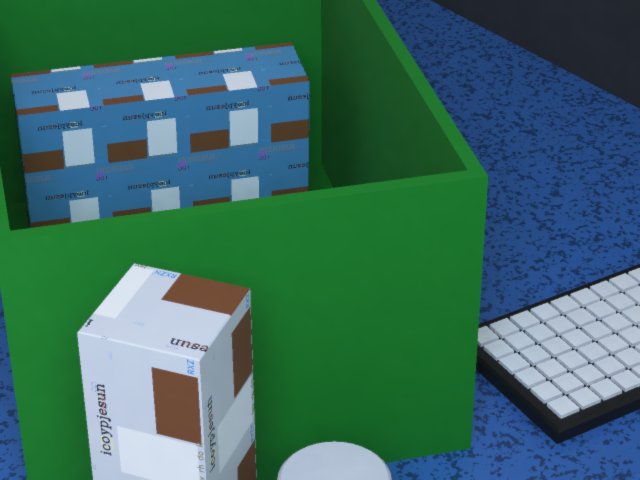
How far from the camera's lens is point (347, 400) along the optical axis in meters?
1.059

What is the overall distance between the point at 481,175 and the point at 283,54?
0.317m

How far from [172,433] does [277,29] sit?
539mm

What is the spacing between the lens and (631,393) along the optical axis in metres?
1.137

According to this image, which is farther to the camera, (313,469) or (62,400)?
(62,400)

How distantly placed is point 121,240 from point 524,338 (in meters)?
0.365

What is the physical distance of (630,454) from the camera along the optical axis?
1104mm

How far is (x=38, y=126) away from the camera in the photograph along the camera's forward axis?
1194 millimetres

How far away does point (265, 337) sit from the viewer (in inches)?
39.94

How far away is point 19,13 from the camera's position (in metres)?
1.276

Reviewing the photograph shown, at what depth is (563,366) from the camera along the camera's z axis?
3.816 ft

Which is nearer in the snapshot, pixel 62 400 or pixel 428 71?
pixel 62 400

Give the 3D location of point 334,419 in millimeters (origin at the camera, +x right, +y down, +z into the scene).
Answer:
(10, 119, 1066)

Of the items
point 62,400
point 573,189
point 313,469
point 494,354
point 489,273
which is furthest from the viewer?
point 573,189

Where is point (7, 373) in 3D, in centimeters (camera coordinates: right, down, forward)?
(-22.9, 9.8, 118.1)

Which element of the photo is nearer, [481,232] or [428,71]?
[481,232]

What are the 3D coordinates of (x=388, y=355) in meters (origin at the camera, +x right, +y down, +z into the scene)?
(0.045, 0.075, 1.047)

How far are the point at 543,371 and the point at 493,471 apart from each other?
9.8cm

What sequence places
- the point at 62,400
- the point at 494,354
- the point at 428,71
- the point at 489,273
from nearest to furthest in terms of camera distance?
1. the point at 62,400
2. the point at 494,354
3. the point at 489,273
4. the point at 428,71

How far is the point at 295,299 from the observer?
100.4 cm

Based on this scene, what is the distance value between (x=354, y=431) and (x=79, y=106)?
0.326 metres

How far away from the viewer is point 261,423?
1.052 metres

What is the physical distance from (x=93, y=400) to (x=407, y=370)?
248 millimetres
